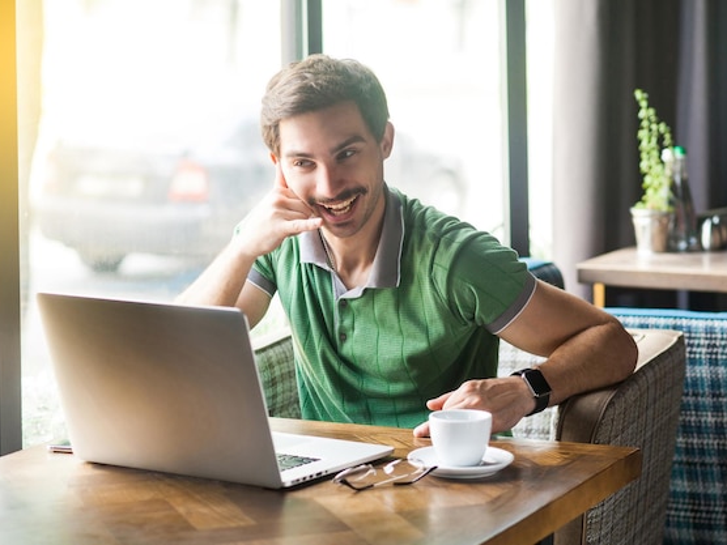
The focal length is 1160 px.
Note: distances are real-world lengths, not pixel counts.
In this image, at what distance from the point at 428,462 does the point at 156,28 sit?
1.47 m

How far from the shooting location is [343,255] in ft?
7.16

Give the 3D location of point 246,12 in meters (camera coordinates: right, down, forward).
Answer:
(-0.30, -0.66, 2.95)

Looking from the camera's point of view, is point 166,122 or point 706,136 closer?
point 166,122

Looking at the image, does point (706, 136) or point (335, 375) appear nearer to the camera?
point (335, 375)

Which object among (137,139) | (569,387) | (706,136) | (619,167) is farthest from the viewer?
(706,136)

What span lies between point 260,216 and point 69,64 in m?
0.59

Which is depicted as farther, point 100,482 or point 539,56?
point 539,56

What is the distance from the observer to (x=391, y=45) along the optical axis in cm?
375

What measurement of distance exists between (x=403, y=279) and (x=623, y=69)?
2.64 m

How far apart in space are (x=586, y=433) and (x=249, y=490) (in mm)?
727

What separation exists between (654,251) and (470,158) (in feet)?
2.52

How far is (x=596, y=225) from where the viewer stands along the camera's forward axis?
14.1 ft

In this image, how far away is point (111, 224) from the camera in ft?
8.27

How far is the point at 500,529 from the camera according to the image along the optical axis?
1.29m

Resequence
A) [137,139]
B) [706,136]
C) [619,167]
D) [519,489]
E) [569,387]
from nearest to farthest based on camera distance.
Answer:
1. [519,489]
2. [569,387]
3. [137,139]
4. [619,167]
5. [706,136]

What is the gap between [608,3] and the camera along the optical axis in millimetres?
4278

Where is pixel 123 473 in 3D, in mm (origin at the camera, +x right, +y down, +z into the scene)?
(-332, 279, 1607)

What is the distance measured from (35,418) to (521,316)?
1.03 m

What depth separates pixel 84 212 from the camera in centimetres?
244

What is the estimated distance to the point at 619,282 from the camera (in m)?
3.58

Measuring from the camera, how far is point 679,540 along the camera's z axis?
2.84m

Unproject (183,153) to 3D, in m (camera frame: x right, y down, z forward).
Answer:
(-0.43, -0.28, 2.75)
